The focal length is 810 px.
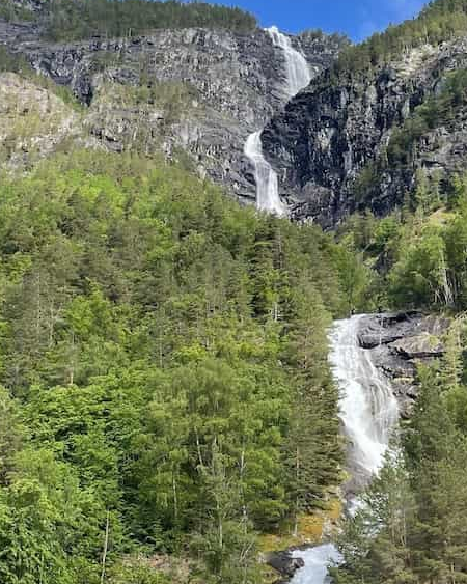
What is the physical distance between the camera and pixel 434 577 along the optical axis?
42767mm

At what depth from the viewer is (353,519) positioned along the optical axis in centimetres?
4660

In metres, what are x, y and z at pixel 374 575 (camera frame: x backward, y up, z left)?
(-43.75, -15.90, -7.87)

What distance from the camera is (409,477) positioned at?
160 feet

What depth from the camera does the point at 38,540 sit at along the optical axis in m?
50.4

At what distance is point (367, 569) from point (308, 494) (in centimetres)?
2333

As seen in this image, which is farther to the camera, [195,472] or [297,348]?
[297,348]

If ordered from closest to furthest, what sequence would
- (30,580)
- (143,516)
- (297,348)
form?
(30,580) → (143,516) → (297,348)

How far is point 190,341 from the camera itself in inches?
3131

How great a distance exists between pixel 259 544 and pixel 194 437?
32.5ft

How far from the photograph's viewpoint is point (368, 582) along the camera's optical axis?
43.0 metres

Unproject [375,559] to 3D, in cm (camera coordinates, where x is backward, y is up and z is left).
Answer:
(-4376, -1501, -792)

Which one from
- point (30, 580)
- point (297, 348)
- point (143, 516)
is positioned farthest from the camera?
point (297, 348)

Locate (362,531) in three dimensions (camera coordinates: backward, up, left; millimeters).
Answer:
(-46207, -14147, -7602)

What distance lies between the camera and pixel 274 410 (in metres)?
65.4

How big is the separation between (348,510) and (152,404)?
19705 millimetres

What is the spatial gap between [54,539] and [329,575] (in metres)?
18.0

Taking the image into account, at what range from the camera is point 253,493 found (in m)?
59.5

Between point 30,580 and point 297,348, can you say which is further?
point 297,348

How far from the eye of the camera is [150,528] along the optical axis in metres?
58.3

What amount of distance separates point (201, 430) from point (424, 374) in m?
26.6

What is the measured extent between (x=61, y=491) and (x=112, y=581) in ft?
26.1
